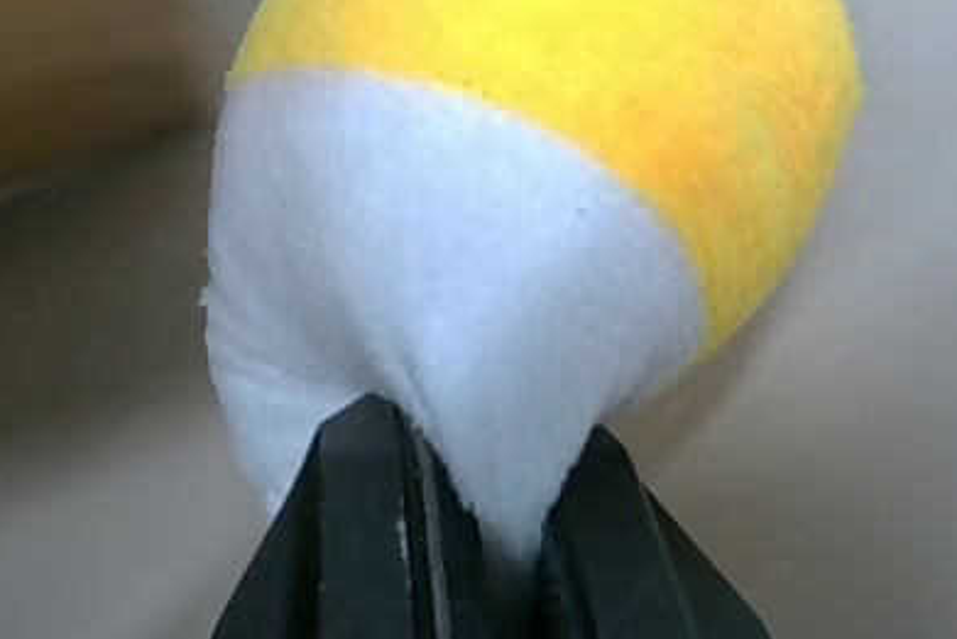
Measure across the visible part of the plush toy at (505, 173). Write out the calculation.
Actual span ≈ 5.6 cm
Endpoints: (227, 113), (803, 239)
Span in pixels = √((803 - 227)² + (239 - 113)²) = 590 px
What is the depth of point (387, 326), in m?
0.07
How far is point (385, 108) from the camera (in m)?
0.07
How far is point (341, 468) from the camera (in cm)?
6.8
